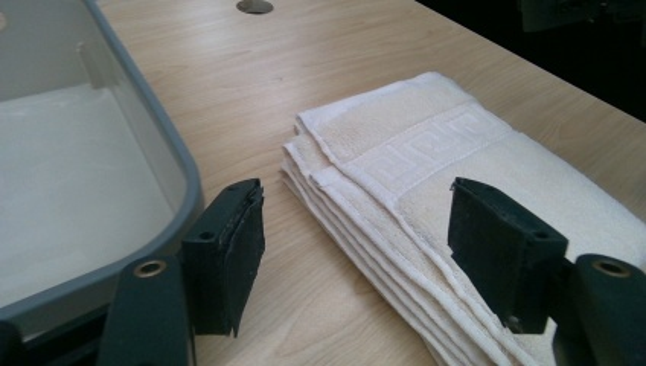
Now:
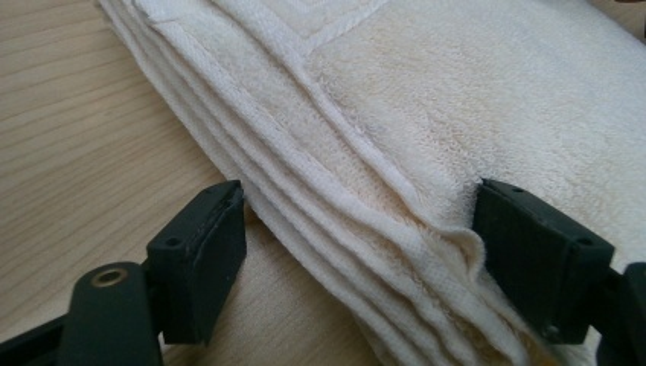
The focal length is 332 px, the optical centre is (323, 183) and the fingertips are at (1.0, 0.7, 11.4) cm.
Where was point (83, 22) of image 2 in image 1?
[267, 177]
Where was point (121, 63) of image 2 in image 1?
[289, 201]
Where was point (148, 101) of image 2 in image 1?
[305, 223]
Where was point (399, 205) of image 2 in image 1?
[443, 279]
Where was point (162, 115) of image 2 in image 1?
[313, 231]
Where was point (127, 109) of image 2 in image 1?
[295, 227]
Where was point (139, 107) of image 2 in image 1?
[301, 226]
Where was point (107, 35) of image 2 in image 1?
[279, 185]
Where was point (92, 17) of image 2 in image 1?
[271, 174]
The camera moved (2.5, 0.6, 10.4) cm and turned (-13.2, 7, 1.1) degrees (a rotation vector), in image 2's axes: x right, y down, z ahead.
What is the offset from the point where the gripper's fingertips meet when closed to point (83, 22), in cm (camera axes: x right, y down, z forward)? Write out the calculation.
Match in image 1: (267, 177)
Lens distortion: small
With the camera's turn undone = (267, 177) rotated by (13.2, -7, -1.1) degrees = (221, 99)
Parallax in x = 221 - 83 = 138 px
Pixels from centre = 221 - 323 = -102 px
Depth = (focal length × move right - pixels from centre × move ahead) / parallax = (332 × 2.5 - (-102) × 10.4) / 138 = (830 - (-1060.8)) / 138 = 1890.8 / 138 = 13.7 cm
Right of the camera = (x - centre x) × depth / focal length = (83 - 323) × 13.7 / 332 = -9.9 cm
Down from the camera = (y - centre y) × depth / focal length = (22 - 183) × 13.7 / 332 = -6.6 cm
Offset = (right, down, depth) - fingertips = (-9.9, -6.6, 13.7) - (1.0, 0.7, 11.4) = (-10.9, -7.3, 2.3) cm
Between the fingers? no
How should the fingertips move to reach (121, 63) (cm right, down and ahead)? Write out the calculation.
Match in image 1: (289, 201)
Lens distortion: small
With the camera's turn undone = (289, 201) rotated by (13.2, -7, -1.1) degrees = (246, 124)
Parallax in x = 246 - 121 = 125 px
Pixels from centre = 246 - 323 = -77 px
Depth = (focal length × move right - pixels from centre × move ahead) / parallax = (332 × 2.5 - (-77) × 10.4) / 125 = (830 - (-800.8)) / 125 = 1630.8 / 125 = 13.0 cm
Right of the camera = (x - centre x) × depth / focal length = (121 - 323) × 13.0 / 332 = -7.9 cm
Down from the camera = (y - centre y) × depth / focal length = (63 - 183) × 13.0 / 332 = -4.7 cm
Offset = (right, down, depth) - fingertips = (-7.9, -4.7, 13.0) - (1.0, 0.7, 11.4) = (-8.9, -5.4, 1.6) cm
Between the fingers? no
